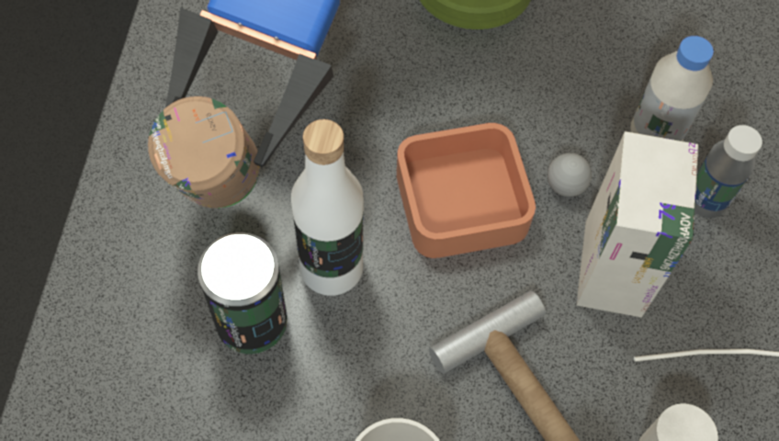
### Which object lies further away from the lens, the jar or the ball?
the ball

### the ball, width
4.1 cm

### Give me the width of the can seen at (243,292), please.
6.5 cm

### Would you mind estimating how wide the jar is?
7.5 cm

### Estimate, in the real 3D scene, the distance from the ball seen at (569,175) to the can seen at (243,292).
34.4 cm

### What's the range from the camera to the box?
79.6 cm

